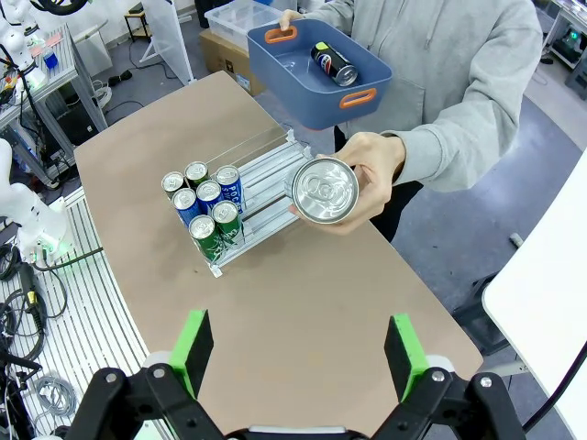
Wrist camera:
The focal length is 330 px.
| the spot at pixel 471,291 range from camera (mm) | 1594 |
| the spot at pixel 503,62 range from camera (mm) | 438 |
| the spot at pixel 526,379 range from camera (mm) | 1369 |
| the spot at pixel 487,317 range from camera (mm) | 1399 |
| the spot at pixel 531,282 range from camera (mm) | 709 |
